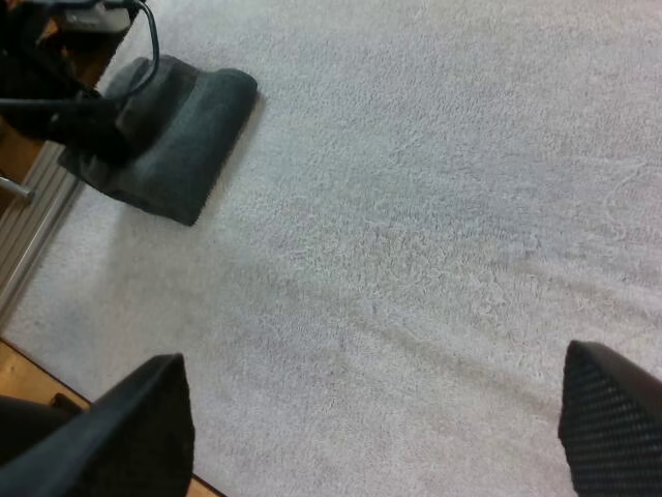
[INFO] camera range to the spot at <92, 303> (centimetres): 58
[INFO] the folded towel @ <177, 136> depth (from camera) (centimetres): 57
[INFO] estimated depth of the spot at <120, 359> (centimetres): 54
